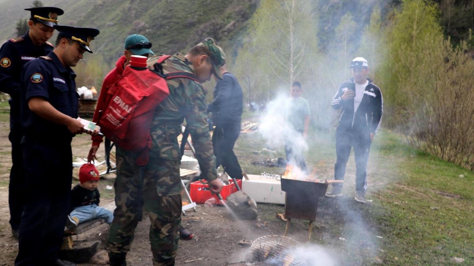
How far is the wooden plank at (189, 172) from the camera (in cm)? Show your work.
Edge pixels: (179, 170), (198, 172)
Actual span ≈ 34.6 cm
Span in the image = √((198 - 179)² + (172 - 170)²) = 19 px
Focal length ≈ 350 px
Depth = focal length × actual span / span in the image = 350 × 34.6 / 19 = 637.4 cm
